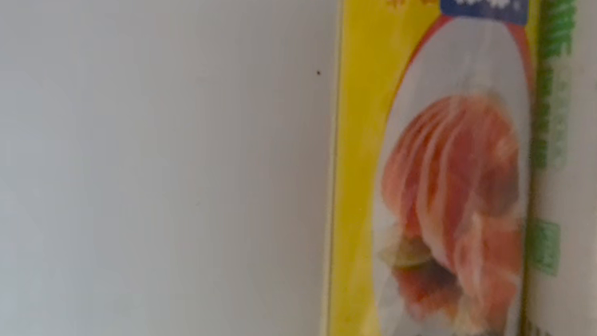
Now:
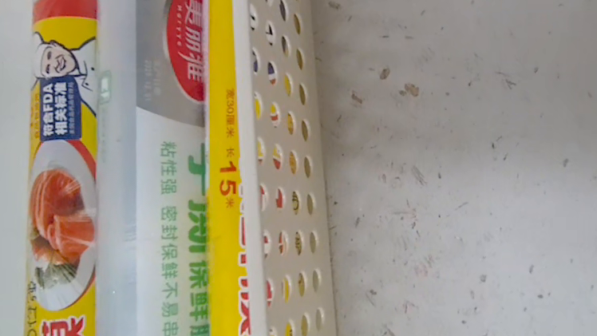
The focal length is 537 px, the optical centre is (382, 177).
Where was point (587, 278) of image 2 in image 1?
out of view
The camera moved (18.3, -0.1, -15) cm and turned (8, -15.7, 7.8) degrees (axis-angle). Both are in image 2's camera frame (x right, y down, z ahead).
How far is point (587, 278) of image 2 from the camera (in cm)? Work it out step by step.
In image 1: out of view, so can't triangulate
Estimated depth ≈ 21.5 cm
